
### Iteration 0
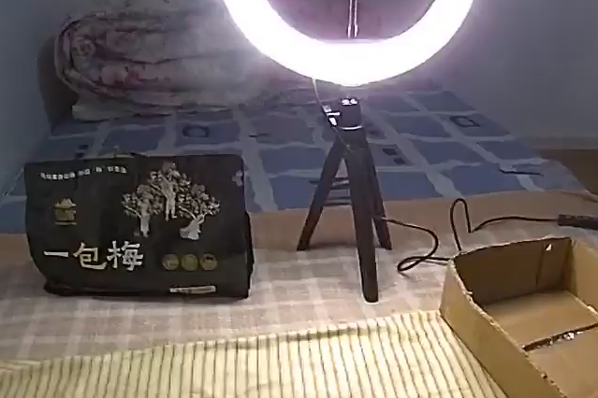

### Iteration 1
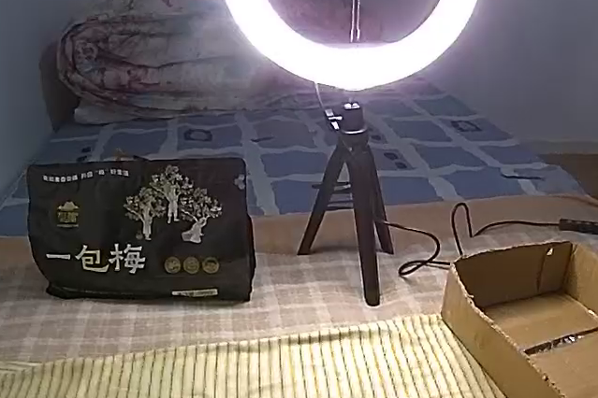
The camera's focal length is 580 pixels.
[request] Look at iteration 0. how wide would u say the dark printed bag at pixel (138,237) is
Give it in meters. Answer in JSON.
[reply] {"result_m": 0.148}
